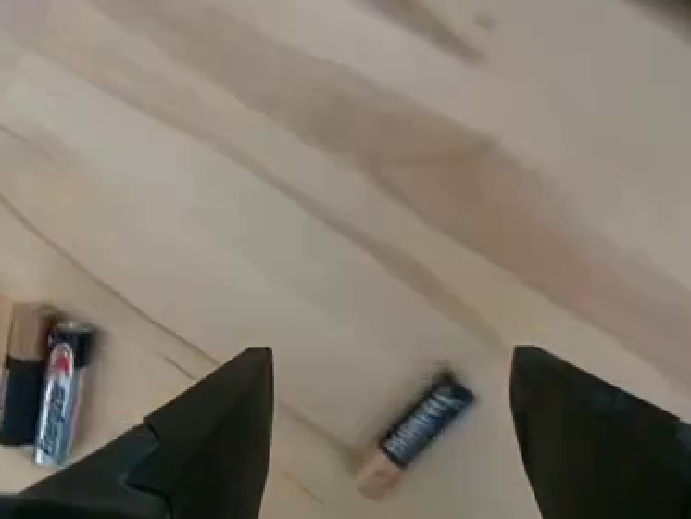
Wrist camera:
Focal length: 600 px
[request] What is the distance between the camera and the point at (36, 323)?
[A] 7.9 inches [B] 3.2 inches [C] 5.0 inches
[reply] A
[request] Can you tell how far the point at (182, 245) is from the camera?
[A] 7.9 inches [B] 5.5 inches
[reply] A
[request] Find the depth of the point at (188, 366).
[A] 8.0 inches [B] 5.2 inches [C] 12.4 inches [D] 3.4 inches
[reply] A
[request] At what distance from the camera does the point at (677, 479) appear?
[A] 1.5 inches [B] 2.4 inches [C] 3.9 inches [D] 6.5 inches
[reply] B
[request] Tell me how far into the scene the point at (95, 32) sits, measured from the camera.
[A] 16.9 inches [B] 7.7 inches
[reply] B
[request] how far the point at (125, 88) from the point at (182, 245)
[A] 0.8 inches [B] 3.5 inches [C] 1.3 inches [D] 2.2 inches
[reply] D
